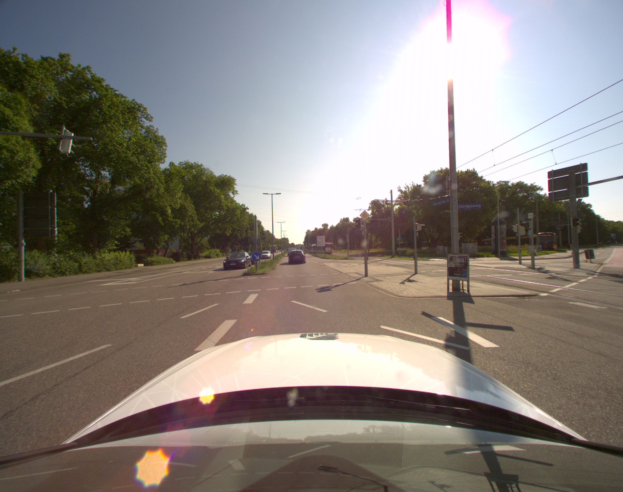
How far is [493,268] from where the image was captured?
15.7 metres

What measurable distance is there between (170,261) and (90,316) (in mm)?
31105

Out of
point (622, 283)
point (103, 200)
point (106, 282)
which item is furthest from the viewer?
point (103, 200)

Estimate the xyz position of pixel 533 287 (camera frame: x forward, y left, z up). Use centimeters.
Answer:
(882, -823, -162)

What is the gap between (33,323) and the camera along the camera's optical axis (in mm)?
5271

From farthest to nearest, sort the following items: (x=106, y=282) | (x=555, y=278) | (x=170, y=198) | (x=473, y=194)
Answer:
(x=473, y=194)
(x=170, y=198)
(x=106, y=282)
(x=555, y=278)

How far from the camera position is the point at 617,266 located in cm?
1538

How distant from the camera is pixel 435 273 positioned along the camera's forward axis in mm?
14028

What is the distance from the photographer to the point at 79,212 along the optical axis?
2112 cm

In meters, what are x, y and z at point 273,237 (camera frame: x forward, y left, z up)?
(29.91, 5.48, 0.94)

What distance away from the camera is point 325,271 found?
1544cm

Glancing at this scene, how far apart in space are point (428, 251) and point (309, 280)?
3097 cm

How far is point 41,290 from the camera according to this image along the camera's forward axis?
451 inches

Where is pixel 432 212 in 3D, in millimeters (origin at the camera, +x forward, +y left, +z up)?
(50900, -25597, 6887)

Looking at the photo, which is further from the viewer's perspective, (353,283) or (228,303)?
(353,283)

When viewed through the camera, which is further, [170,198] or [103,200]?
[170,198]

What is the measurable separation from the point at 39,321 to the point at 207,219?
49.1 metres

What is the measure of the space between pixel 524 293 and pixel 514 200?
290 ft

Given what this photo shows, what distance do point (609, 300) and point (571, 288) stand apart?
2.11m

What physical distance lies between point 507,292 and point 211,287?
1071 centimetres

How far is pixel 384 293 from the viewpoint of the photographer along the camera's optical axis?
7.54 metres

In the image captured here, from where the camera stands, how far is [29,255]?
1530cm

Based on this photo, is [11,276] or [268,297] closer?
[268,297]
